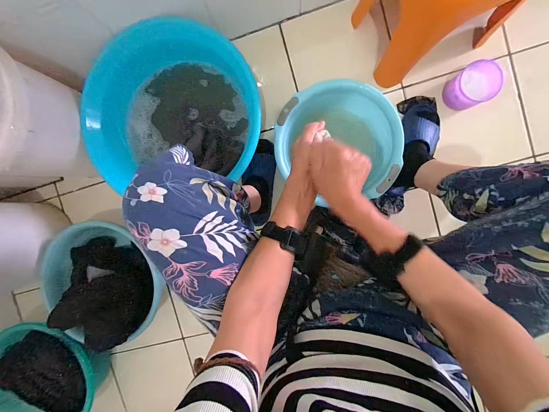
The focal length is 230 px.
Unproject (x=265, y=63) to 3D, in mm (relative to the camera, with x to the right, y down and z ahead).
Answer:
(-28, -448, 726)

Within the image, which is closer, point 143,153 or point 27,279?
point 143,153

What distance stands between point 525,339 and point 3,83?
0.92m

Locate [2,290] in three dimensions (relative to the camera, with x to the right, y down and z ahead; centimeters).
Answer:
(-90.5, 28.2, 77.1)

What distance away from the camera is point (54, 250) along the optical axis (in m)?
0.74

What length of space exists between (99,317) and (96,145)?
1.832 feet

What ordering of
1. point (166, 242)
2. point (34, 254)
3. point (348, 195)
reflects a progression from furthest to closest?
1. point (34, 254)
2. point (348, 195)
3. point (166, 242)

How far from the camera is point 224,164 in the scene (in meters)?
0.66

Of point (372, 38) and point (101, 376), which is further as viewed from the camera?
point (101, 376)

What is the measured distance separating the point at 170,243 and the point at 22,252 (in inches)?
36.65

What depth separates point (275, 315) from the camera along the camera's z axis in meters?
0.32

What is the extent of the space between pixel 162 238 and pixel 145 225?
2.5 cm

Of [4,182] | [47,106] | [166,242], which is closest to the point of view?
[166,242]

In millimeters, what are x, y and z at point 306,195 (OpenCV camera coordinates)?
(52, -17, 379)

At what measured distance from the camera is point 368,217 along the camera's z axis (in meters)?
0.33

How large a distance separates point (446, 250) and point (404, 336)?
6.46 inches

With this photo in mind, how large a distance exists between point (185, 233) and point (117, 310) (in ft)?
2.48

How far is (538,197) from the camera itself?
32.8 cm

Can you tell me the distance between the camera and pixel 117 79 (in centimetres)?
67.4

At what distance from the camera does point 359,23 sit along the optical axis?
681mm

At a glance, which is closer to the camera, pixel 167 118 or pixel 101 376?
pixel 167 118

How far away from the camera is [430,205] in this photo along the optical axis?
72.2 centimetres

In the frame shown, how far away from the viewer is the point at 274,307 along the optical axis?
12.57 inches
